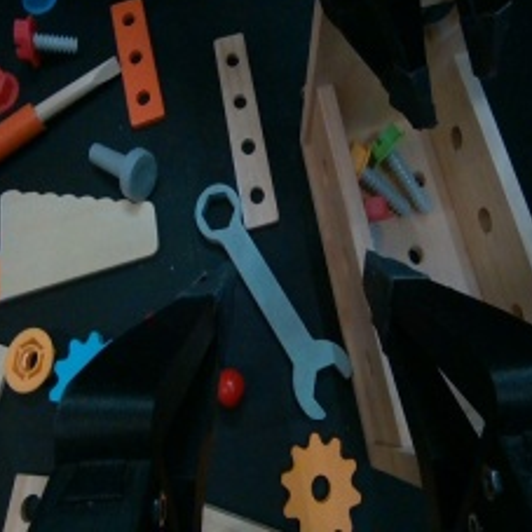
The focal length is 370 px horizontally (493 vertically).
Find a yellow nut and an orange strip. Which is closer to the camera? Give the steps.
Yellow nut: pixel (29, 357), depth ≈ 26.7 cm
Orange strip: pixel (148, 99), depth ≈ 33.3 cm
Depths: 26.7 < 33.3
Answer: yellow nut
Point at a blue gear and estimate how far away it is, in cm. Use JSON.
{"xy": [78, 352], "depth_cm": 26.3}
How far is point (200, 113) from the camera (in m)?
0.331
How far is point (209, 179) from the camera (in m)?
0.313
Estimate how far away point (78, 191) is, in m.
0.307
